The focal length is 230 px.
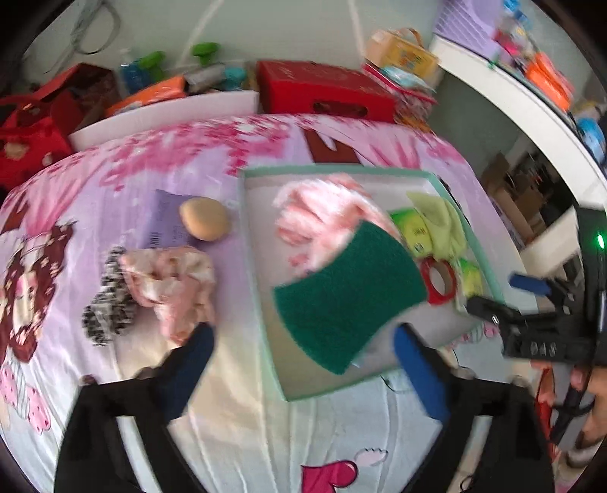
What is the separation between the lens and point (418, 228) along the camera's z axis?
0.24 metres

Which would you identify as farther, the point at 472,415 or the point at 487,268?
the point at 487,268

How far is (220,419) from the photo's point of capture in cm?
14.6

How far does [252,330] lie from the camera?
0.618 feet

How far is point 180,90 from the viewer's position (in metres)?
0.28

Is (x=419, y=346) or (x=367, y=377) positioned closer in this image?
(x=419, y=346)

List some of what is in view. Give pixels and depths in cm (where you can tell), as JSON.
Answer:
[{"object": "tan sponge ball", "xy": [205, 218], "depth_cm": 20.7}, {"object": "black-and-white scrunchie", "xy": [110, 303], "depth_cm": 13.1}, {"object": "pink scrunchie", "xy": [171, 281], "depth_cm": 15.8}, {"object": "white shelf", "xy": [531, 110]}]

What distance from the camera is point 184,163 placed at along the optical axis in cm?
26.8

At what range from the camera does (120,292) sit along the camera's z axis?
0.14 m

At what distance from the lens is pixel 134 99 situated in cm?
28.8

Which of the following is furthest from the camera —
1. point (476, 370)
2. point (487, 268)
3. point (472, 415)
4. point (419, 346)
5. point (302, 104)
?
point (302, 104)

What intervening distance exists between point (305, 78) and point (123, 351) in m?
0.58

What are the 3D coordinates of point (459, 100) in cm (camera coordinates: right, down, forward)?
(75.2, -76.7, 71.9)

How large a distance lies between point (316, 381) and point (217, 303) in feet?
0.35

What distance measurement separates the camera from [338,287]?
0.15 meters

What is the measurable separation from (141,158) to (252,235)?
0.23 m

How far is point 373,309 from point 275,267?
103 millimetres

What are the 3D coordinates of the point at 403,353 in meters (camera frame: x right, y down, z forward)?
(0.048, 0.043, 0.097)
